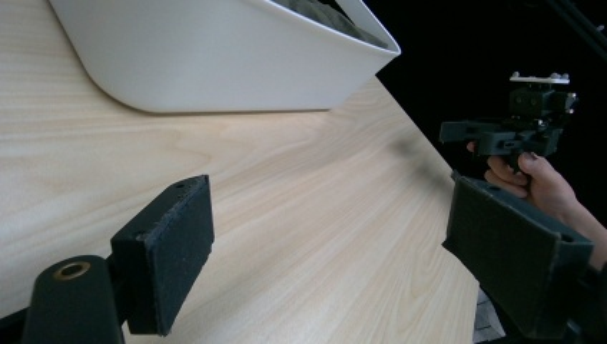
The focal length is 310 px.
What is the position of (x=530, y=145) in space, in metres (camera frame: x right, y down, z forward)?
(0.259, -0.031, 0.352)

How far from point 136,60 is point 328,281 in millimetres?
169

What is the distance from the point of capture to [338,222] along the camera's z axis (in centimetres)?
24.7

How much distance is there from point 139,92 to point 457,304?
0.309 metres

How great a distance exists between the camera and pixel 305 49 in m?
0.198

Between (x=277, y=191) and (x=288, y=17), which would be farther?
(x=277, y=191)

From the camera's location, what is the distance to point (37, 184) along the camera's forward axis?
13.1 cm

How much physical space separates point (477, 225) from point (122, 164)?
0.532 ft

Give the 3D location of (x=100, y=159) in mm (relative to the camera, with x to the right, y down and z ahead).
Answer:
(-102, -6, 155)

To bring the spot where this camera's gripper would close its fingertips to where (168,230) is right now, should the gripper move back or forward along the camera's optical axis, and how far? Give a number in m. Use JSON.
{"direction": "back", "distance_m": 0.045}

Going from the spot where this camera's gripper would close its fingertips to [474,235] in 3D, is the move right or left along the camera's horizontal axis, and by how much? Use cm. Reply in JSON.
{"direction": "right", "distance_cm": 3.9}

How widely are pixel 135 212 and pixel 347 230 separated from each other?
15.5 centimetres

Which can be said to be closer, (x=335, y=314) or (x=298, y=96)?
(x=335, y=314)

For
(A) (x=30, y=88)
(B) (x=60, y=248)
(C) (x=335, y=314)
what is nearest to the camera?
(B) (x=60, y=248)

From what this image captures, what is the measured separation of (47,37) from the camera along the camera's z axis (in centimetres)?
17.5

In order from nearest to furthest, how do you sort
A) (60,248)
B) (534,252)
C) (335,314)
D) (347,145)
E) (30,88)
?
(534,252) < (60,248) < (30,88) < (335,314) < (347,145)

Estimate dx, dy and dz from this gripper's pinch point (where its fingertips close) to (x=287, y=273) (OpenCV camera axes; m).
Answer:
(-0.020, 0.053, 0.073)

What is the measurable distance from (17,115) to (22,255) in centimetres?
6.9

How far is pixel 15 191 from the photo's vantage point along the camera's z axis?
12.5 centimetres

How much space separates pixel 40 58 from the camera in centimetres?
16.5

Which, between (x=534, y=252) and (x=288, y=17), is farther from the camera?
(x=288, y=17)

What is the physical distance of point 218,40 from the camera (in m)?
0.154

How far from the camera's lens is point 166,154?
7.15 inches

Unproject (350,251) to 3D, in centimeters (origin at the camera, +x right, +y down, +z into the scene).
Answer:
(3.5, 6.0, 23.5)

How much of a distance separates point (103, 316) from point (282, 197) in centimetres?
17.6

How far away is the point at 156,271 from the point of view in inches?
2.53

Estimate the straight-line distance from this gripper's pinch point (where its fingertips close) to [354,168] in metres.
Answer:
0.208
